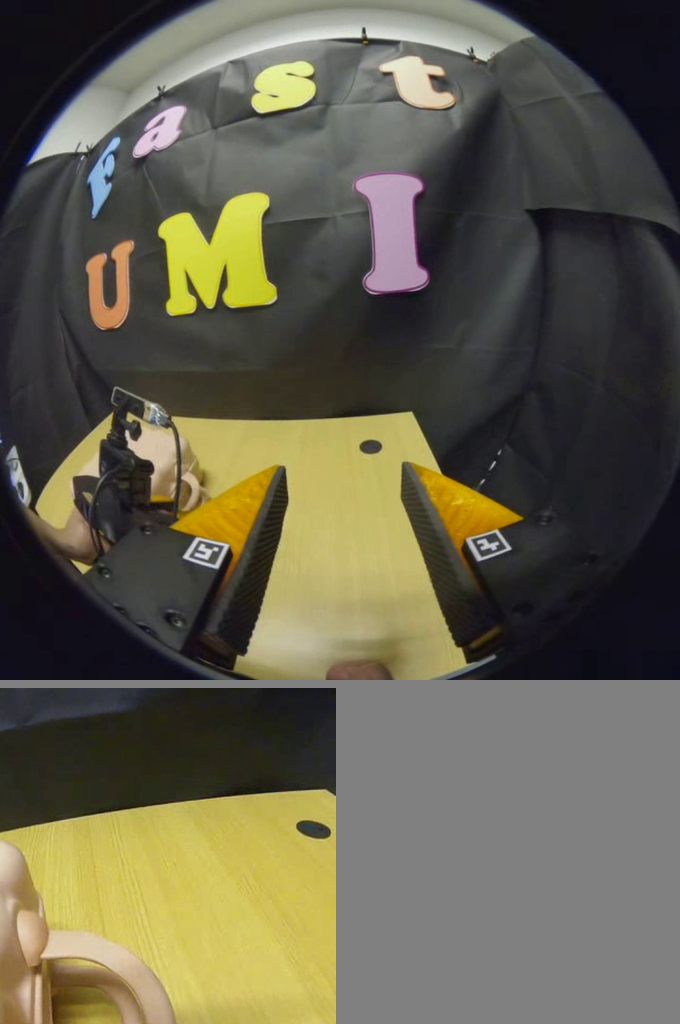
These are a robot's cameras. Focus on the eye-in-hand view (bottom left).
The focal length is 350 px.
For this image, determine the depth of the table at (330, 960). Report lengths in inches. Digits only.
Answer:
10.6
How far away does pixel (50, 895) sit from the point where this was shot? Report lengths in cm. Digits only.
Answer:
35.8
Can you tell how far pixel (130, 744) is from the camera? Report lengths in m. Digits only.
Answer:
0.441
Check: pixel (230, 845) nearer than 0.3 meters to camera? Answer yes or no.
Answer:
no
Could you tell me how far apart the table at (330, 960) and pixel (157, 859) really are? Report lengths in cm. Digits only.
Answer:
23.4
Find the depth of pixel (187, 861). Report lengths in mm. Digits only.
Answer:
405
